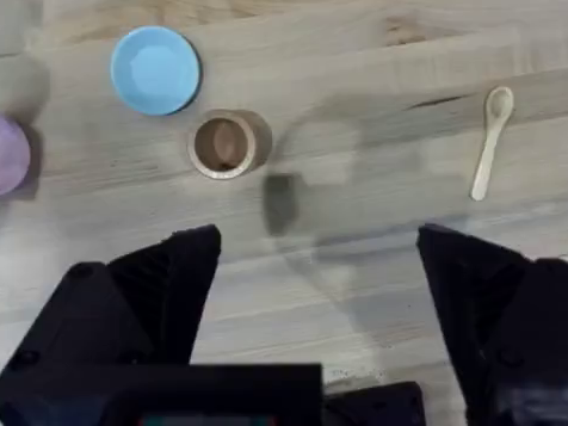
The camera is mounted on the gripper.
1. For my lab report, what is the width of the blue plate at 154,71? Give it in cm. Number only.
7.9
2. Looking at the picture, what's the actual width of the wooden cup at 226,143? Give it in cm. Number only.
5.6
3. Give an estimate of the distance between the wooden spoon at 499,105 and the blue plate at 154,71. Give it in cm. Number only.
32.6
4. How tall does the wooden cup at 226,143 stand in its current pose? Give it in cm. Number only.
5.8
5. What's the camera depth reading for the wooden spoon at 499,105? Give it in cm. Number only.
41.8
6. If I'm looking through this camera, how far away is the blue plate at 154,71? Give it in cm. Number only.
40.3
